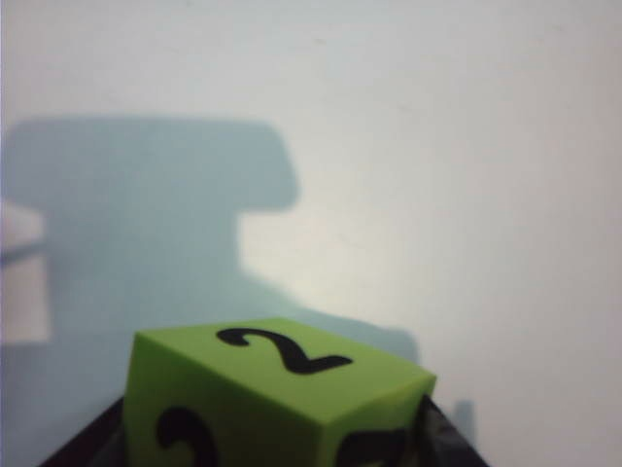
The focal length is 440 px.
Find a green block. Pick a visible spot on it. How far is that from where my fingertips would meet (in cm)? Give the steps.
Where the fingertips would meet: at (276, 411), depth ≈ 9.5 cm
Green block: at (277, 391), depth ≈ 7.1 cm
Forward = object depth - fingertip depth = 7.1 - 9.5 = -2.4 cm
Right of the fingertips ≈ 0.2 cm
Down from the fingertips ≈ -1.3 cm
Distance = √(forward² + right² + down²) = √((-2.4)² + 0.2² + (-1.3)²) = 2.7 cm
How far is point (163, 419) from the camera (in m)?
0.079
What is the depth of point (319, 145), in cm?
12.8
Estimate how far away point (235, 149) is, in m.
0.125
